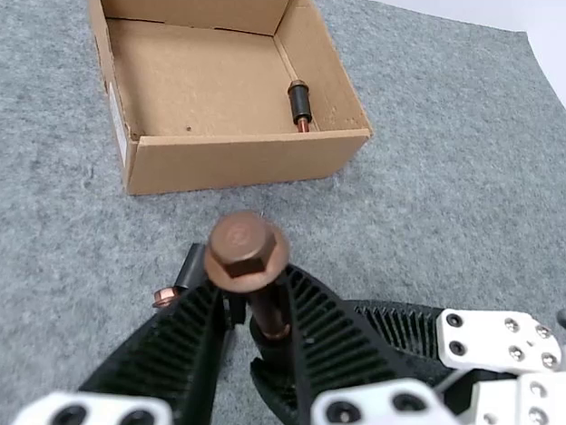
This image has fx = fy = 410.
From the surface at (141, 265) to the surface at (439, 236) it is 269 mm.
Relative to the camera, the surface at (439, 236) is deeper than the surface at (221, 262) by 287 mm.
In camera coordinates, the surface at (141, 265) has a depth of 283 mm.
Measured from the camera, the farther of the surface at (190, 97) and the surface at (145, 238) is the surface at (190, 97).
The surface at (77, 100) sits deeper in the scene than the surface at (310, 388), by 241 mm.
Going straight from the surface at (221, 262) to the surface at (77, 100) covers 283 mm.
